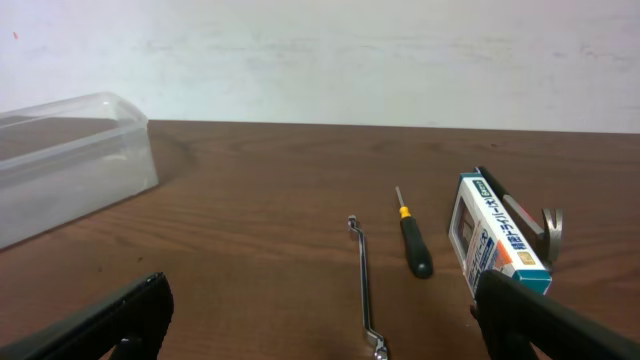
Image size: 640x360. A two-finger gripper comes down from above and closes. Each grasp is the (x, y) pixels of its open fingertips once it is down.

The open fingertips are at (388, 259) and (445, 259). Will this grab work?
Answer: No

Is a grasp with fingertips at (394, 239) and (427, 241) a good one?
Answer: Yes

